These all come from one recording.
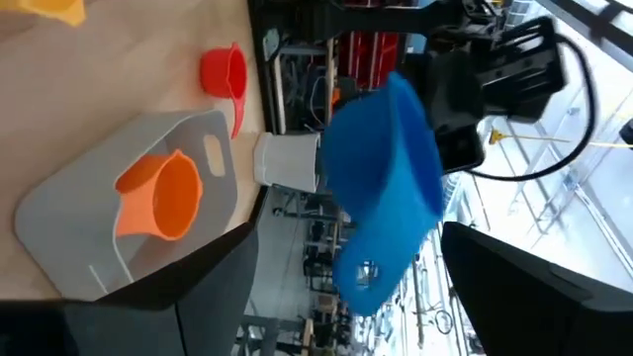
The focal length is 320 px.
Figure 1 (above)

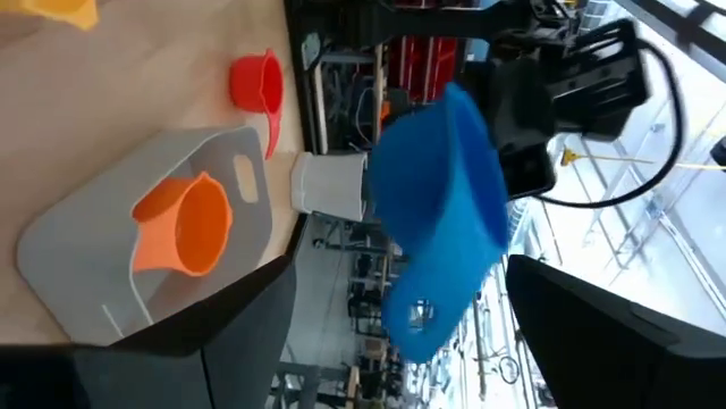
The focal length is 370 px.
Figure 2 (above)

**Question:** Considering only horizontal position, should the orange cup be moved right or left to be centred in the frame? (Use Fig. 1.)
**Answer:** right

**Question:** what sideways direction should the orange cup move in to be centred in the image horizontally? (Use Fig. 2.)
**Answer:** right

